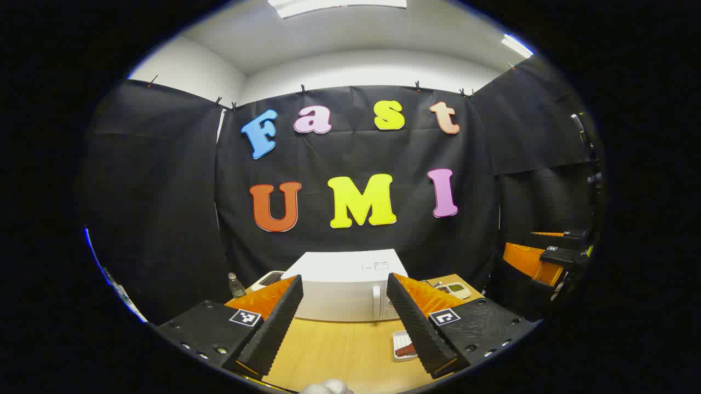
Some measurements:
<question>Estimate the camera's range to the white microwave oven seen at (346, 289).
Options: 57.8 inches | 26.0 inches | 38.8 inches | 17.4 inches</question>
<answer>17.4 inches</answer>
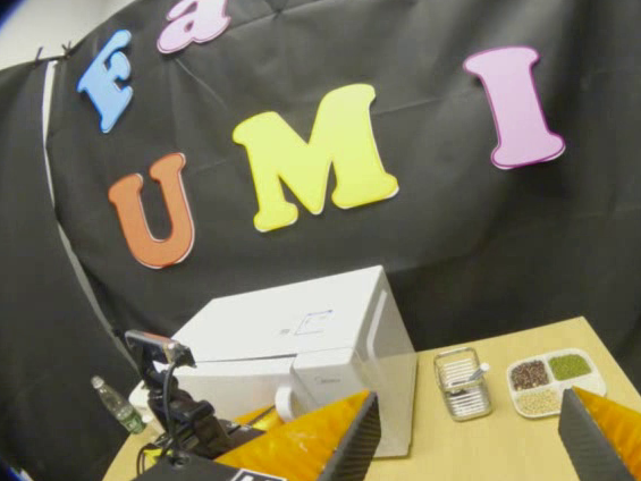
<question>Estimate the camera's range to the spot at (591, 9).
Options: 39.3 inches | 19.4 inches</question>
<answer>19.4 inches</answer>
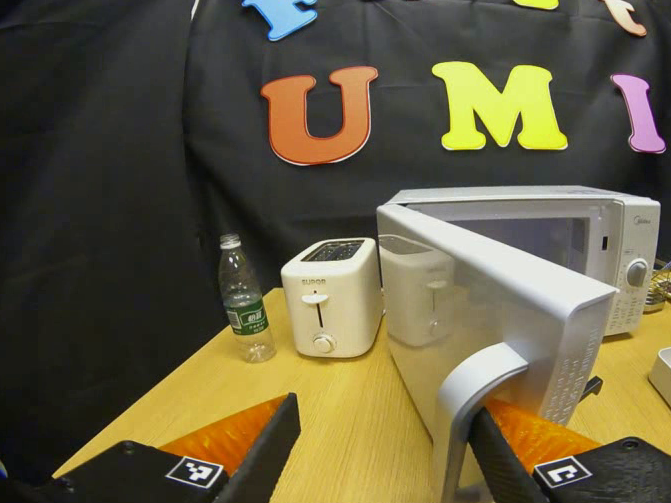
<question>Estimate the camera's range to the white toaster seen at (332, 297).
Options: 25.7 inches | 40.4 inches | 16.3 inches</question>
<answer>16.3 inches</answer>
